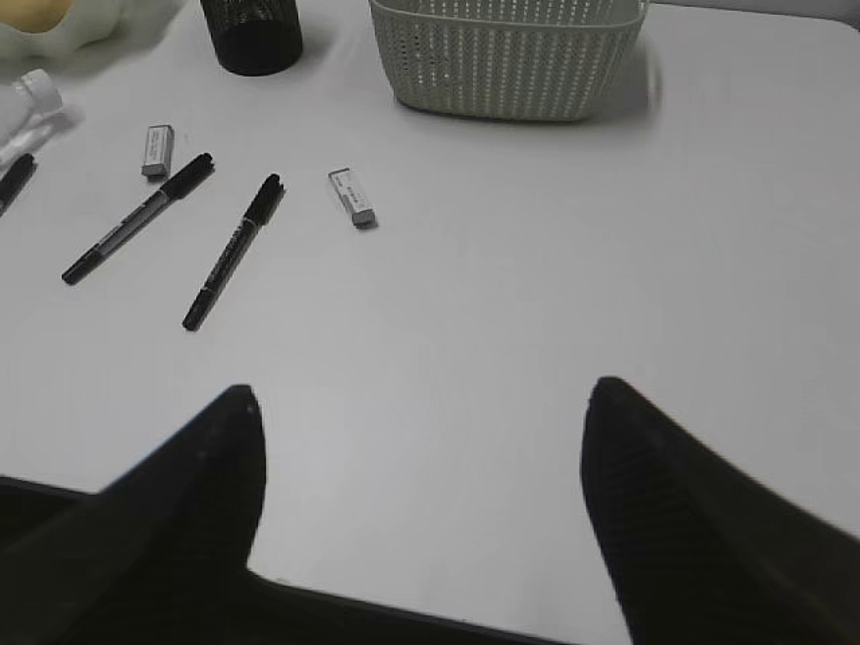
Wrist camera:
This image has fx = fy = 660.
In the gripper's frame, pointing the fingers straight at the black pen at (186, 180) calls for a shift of 0.167 meters to the left and 0.048 meters down.
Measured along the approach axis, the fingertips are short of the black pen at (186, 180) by 0.378 meters.
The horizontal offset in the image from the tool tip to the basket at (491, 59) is 0.055 meters to the right.
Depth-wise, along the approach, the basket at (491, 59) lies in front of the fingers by 0.408 meters.
